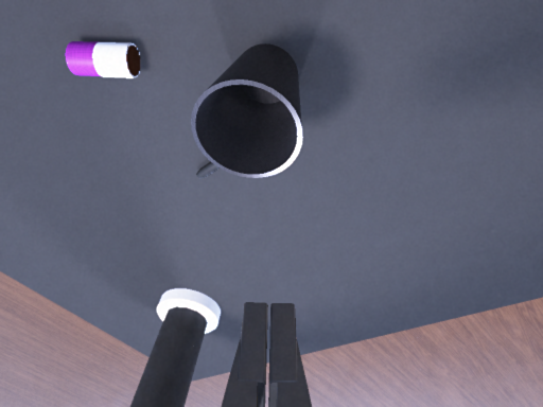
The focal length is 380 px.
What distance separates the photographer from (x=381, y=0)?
263 millimetres

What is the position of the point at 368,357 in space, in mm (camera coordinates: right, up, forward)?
(454, -722, 1802)

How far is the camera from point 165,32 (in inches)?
11.81

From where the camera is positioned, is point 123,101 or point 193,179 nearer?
point 123,101

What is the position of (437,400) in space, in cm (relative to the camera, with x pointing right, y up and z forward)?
(85.9, -101.8, 199.3)

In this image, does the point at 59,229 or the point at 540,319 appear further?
the point at 540,319

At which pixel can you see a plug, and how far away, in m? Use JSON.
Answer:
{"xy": [207, 170], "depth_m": 0.375}

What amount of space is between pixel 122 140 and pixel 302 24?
0.207 meters

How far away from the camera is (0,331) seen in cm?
222.1

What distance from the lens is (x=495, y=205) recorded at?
365mm

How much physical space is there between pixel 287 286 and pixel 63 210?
293 millimetres

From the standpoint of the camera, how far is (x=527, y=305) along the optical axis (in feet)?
4.536

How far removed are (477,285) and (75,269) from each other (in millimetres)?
528

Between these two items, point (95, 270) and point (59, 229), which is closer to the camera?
point (59, 229)

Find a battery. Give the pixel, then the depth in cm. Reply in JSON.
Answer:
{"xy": [103, 59], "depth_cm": 29.6}

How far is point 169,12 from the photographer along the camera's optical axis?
289 mm

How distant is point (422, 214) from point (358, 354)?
5.222 feet

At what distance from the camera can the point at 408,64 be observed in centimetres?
28.9

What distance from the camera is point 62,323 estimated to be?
6.686ft

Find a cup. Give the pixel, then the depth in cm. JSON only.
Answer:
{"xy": [251, 114], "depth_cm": 31.2}
